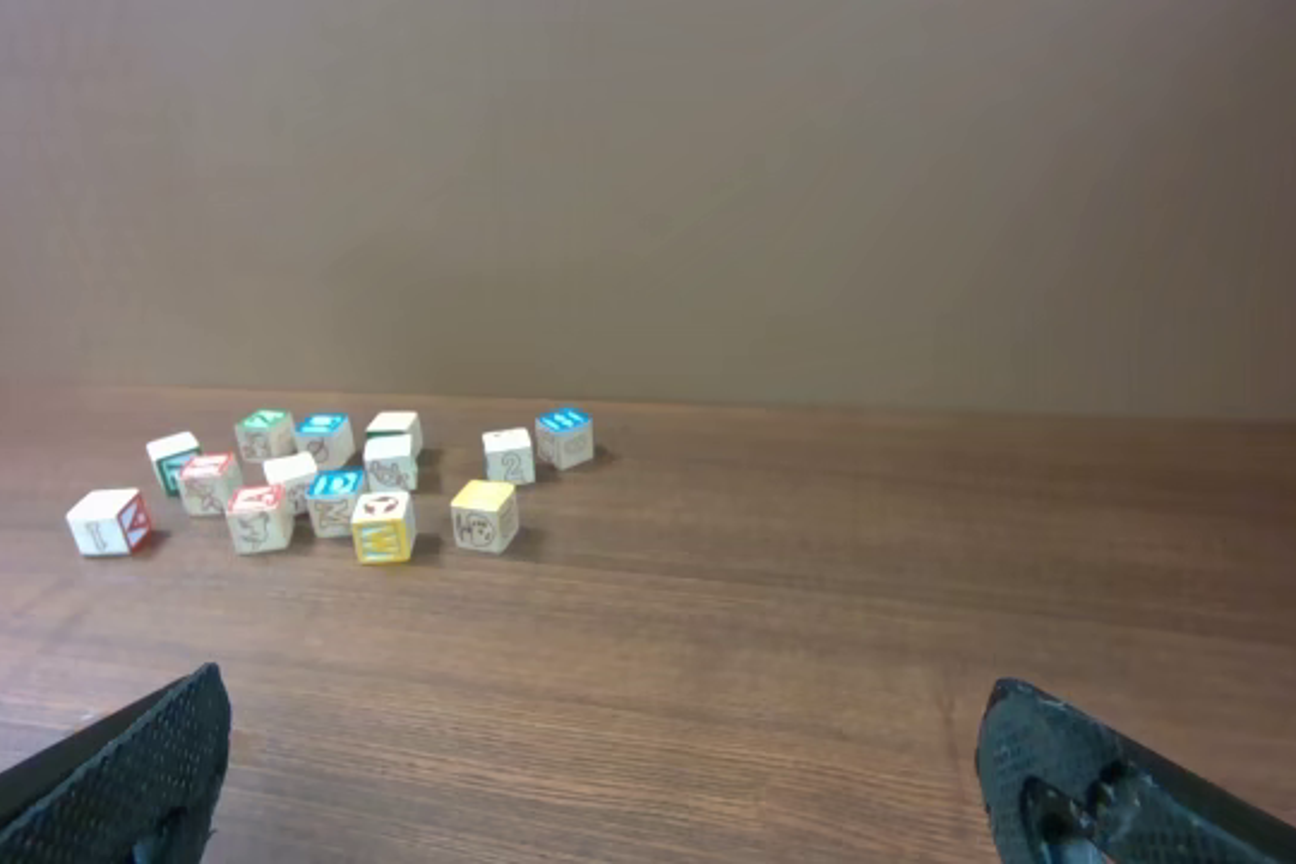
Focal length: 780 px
If a scanner moves across this frame left to right, which of the blue-edged cube seen at (337, 488) or the cat cube seen at (109, 519) gets scanned earlier? -> the cat cube
Bucketing x into two bins where bin 0 is the right half, which does the blue-edged cube seen at (337, 488) fall in, column 0 or column 1? -> column 1
